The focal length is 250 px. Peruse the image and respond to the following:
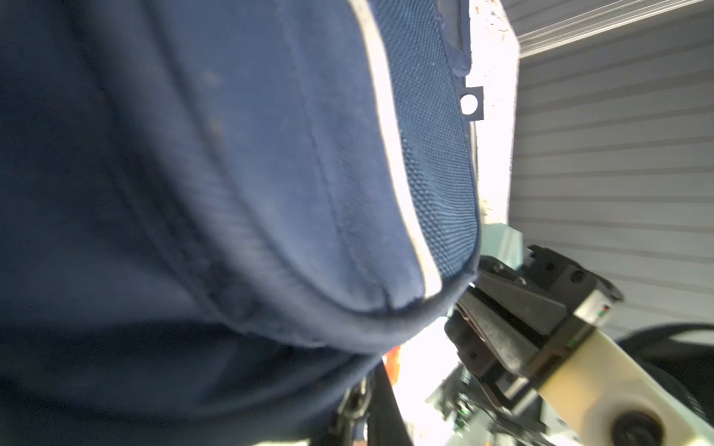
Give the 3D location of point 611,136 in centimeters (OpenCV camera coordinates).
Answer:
(59.0, -18.7, 58.1)

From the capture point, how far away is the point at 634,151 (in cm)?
55.6

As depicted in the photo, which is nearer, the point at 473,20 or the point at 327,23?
the point at 327,23

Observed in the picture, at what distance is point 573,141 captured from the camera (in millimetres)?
628

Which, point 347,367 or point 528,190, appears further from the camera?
point 528,190

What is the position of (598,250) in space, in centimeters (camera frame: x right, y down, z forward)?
(57.9, 6.3, 60.0)

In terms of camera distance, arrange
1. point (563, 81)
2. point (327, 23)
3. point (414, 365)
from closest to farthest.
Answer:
1. point (327, 23)
2. point (414, 365)
3. point (563, 81)

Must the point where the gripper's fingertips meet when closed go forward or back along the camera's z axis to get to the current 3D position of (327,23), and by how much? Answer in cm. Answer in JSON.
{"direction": "back", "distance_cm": 4.7}

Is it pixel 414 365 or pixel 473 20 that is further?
pixel 473 20

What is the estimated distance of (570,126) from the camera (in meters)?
0.630

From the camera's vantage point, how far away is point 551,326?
141 mm

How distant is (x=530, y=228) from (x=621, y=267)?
192 mm

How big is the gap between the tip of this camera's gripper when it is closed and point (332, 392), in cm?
2.7

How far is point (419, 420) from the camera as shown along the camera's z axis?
386mm

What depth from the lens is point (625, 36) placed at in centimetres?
56.3

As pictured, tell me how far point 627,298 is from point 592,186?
250mm

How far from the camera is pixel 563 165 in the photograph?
642mm

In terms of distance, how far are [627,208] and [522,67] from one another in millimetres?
428

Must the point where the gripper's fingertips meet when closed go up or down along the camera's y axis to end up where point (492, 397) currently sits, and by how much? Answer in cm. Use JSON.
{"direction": "down", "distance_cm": 6.1}

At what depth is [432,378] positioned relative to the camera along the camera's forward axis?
41.0 cm

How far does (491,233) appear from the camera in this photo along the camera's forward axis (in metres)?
0.508

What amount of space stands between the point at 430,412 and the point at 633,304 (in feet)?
1.762

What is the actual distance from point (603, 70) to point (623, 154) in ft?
0.631

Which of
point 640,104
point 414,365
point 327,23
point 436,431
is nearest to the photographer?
point 327,23

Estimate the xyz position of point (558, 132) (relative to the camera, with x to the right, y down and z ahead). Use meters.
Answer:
(0.521, -0.219, 0.648)

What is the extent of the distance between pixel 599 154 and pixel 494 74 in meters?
0.326

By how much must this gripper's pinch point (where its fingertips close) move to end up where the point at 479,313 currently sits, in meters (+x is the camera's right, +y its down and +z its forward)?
(0.074, 0.000, 0.055)
